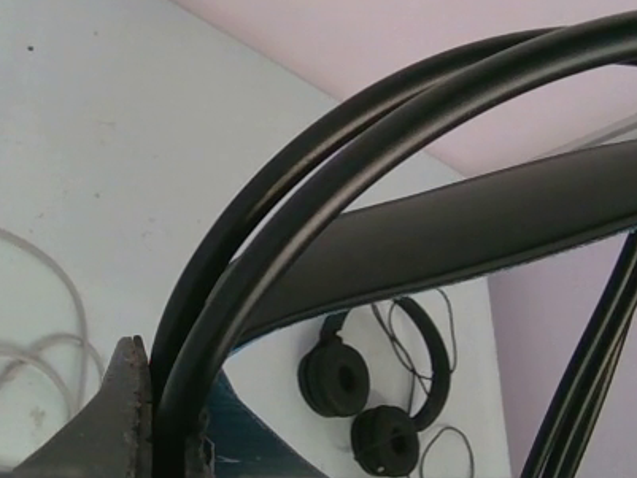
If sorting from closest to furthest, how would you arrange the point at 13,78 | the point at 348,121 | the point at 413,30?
the point at 348,121
the point at 13,78
the point at 413,30

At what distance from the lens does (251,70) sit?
0.74 metres

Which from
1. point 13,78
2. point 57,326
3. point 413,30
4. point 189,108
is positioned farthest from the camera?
point 413,30

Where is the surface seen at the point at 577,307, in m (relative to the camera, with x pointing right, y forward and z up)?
(0.313, 0.918, -0.087)

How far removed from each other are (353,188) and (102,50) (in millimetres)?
565

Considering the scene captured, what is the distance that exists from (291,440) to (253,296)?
1.794 feet

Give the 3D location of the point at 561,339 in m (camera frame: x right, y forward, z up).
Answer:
(0.294, 0.912, -0.126)

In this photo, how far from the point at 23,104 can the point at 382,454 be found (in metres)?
0.45

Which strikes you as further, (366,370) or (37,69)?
(366,370)

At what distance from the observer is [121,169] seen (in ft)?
1.86

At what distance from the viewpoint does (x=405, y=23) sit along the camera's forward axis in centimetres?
74.3

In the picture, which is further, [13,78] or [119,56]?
[119,56]

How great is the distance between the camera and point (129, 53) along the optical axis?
2.031 ft

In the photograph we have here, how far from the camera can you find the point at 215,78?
27.44 inches

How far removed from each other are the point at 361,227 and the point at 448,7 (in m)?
0.67

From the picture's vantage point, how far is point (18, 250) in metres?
0.47

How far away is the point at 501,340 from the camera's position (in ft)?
3.15

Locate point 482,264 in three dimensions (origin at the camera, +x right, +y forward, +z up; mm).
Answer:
(24, 109, -4)

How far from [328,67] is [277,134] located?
0.368 feet

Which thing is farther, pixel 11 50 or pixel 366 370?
pixel 366 370

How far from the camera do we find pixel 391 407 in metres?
0.68

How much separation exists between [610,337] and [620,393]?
2.472ft

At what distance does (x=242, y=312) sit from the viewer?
9.2 centimetres
